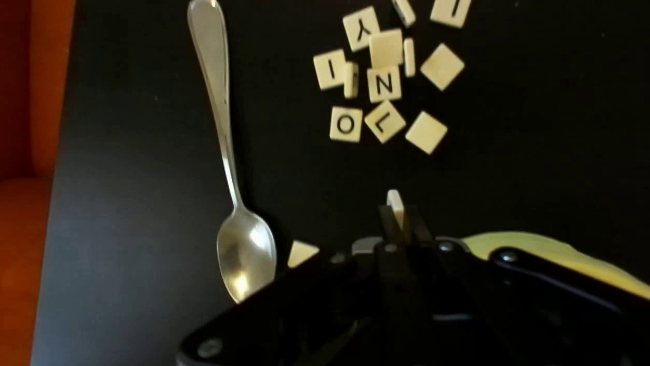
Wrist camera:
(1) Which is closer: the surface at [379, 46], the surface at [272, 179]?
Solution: surface at [379, 46]
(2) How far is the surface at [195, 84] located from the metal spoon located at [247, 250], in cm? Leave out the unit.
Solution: 11.4
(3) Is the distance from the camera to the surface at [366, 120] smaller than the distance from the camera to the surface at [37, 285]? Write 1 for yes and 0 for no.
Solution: 1
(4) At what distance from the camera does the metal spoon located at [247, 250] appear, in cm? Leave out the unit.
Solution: 25.8
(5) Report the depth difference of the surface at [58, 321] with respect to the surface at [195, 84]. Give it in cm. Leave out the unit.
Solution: 6.7
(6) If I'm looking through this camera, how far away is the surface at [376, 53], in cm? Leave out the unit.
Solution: 22.4
